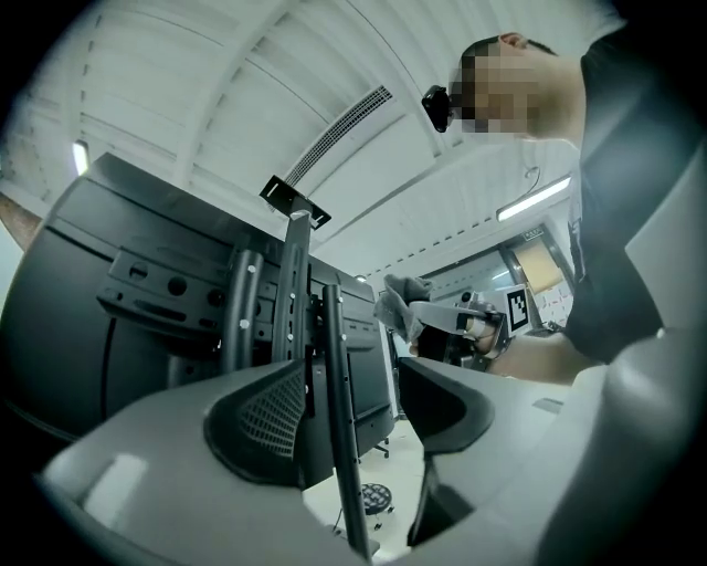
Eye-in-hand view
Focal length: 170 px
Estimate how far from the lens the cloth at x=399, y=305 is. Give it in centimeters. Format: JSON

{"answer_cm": 17.7}

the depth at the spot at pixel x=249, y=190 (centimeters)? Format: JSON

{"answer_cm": 146.0}

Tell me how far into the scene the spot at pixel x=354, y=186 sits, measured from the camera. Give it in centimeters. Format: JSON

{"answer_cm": 132.6}

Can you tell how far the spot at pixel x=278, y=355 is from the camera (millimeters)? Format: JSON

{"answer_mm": 285}

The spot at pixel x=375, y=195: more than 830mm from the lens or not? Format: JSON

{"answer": true}

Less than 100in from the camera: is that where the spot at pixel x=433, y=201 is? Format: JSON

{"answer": true}

